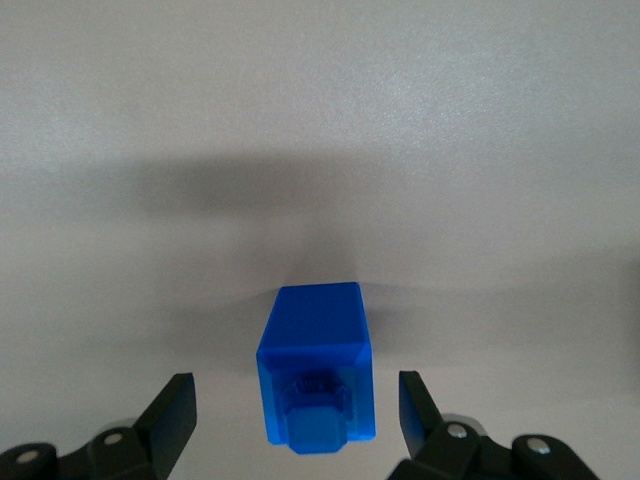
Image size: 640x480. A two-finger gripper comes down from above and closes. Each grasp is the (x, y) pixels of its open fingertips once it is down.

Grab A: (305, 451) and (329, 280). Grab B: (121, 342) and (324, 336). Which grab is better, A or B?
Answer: A

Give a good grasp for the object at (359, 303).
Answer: [[240, 376], [395, 366]]

